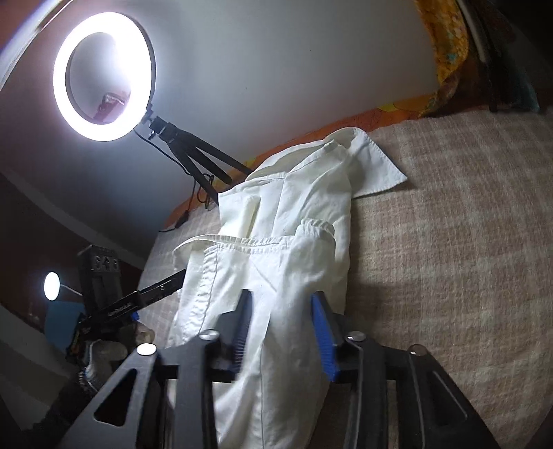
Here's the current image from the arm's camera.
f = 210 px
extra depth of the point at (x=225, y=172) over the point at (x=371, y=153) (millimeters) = 220
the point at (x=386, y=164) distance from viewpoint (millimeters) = 198
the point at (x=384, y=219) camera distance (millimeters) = 175
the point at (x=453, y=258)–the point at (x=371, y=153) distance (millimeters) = 146
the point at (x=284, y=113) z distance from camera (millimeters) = 356
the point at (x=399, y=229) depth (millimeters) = 161
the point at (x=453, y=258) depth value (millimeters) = 119
